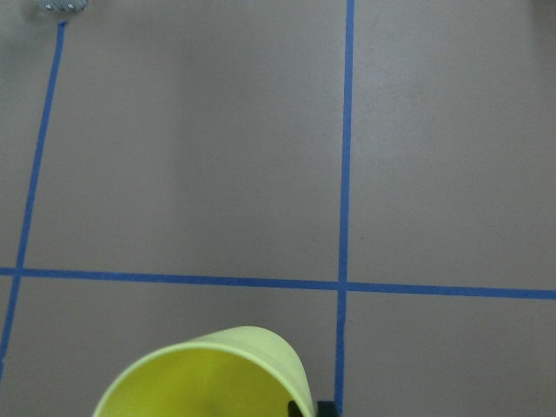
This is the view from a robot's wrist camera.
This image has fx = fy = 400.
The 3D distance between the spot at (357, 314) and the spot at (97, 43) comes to 49.7 centimetres.
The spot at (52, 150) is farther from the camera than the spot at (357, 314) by 7.0 centimetres.
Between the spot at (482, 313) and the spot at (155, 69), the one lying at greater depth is the spot at (155, 69).
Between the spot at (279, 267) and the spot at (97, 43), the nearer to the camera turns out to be the spot at (279, 267).
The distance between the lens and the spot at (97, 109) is 53.1 centimetres.
